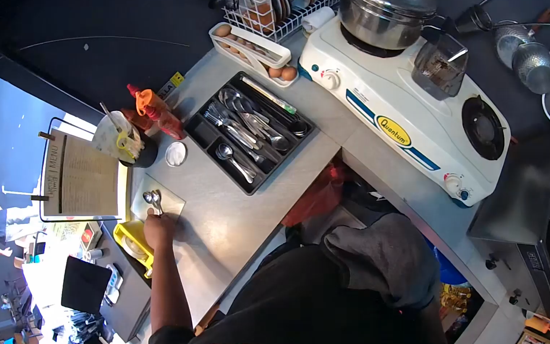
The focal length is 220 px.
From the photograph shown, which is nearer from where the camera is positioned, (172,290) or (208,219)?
(172,290)

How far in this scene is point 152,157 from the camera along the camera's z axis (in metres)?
0.645

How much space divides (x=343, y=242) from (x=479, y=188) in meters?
0.496

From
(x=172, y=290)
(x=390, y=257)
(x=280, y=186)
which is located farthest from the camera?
(x=280, y=186)

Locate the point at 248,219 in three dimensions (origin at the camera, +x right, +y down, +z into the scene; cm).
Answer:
(-7.4, 13.0, 60.3)

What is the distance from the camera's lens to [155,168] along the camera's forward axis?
0.651 meters

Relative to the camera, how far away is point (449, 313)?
93.8cm

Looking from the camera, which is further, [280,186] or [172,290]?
[280,186]

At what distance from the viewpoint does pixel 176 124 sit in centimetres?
59.0

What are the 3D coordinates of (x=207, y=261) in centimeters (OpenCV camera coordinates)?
(-20.5, 25.2, 59.3)

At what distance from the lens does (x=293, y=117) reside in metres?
0.594

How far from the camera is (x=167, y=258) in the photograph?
45.2 cm

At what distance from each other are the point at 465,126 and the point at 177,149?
2.859 feet

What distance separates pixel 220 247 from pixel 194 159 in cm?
26.5

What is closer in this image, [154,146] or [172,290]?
[172,290]

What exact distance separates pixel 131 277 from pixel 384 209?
4.699ft

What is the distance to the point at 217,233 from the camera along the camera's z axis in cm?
60.4

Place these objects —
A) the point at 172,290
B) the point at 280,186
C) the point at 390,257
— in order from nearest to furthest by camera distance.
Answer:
the point at 390,257 < the point at 172,290 < the point at 280,186

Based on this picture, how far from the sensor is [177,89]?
2.290ft

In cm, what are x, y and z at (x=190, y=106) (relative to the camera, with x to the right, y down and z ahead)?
(-28.2, -22.2, 68.2)

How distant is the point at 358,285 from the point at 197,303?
0.527 meters

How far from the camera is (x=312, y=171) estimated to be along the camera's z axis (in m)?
0.605

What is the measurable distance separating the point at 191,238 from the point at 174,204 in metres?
0.114
